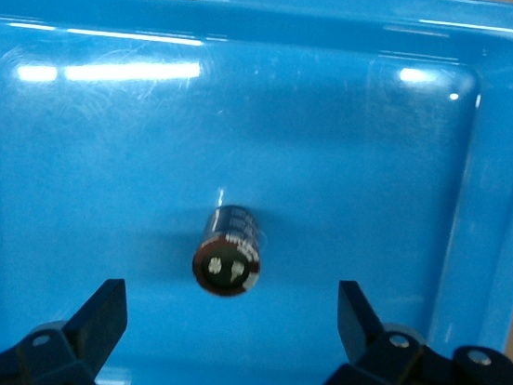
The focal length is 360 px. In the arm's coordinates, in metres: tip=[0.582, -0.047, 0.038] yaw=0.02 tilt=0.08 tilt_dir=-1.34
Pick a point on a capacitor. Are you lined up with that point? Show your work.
Capacitor: pixel (227, 252)
Where the gripper would land: (232, 302)
Offset right in the image ≈ -0.001 m
Offset up in the image ≈ 0.025 m
Image right, in the arm's axes = (cos(yaw), sin(yaw)) = (cos(0.02), sin(0.02)) = (1.000, 0.020)
Image up, in the arm's axes = (-sin(yaw), cos(yaw)) = (-0.020, 1.000)
Move = offset right × image right + offset up × image up = -0.001 × (1.000, 0.020) + 0.025 × (-0.020, 1.000) = (-0.002, 0.025) m
Target = tip + move = (0.582, -0.047) + (-0.002, 0.025) = (0.580, -0.022) m
Length of the move = √((-0.002)² + 0.025²) = 0.025 m
Lined up (within 0.02 m)? 0.025 ≥ 0.02, so no
